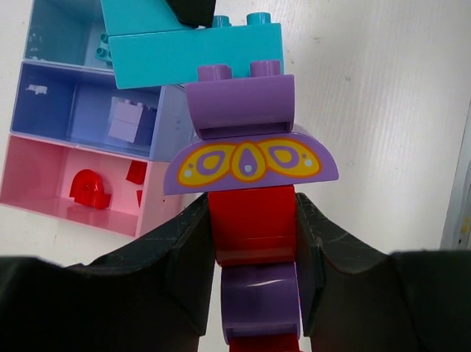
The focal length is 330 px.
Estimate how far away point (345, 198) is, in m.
0.32
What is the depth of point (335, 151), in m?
0.33
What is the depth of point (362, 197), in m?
0.32
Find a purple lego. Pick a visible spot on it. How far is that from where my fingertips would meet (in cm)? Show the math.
Where the fingertips would meet: at (254, 198), depth ~ 14.9 cm
Purple lego: at (260, 306), depth ~ 12.9 cm
Forward = object depth - fingertip depth = 12.9 - 14.9 = -2.0 cm
Right of the fingertips ~ 0.3 cm
Down from the fingertips ~ 4.1 cm
Straight-line distance = sqrt(forward**2 + right**2 + down**2) = sqrt((-2.0)**2 + 0.3**2 + 4.1**2) = 4.6 cm
